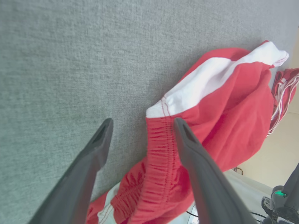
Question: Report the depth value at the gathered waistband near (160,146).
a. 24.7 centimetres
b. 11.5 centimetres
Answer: b

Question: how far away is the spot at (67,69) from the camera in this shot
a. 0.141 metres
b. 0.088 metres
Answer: b

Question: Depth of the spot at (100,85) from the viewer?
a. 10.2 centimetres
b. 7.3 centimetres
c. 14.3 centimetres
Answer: a

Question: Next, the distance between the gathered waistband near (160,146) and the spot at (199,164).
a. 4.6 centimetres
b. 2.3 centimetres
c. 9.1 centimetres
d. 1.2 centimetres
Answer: a

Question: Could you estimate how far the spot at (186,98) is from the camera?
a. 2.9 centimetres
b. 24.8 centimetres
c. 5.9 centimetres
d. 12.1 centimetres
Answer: d

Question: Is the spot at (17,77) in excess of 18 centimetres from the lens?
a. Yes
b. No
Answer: b

